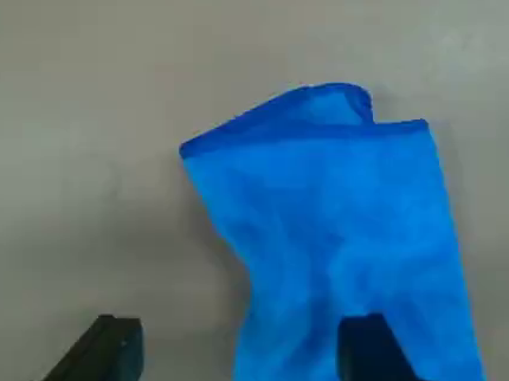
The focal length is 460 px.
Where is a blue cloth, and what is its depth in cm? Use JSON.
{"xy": [328, 199], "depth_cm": 18.8}
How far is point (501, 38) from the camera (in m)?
0.215
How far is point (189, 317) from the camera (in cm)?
23.0
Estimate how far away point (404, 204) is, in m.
0.191
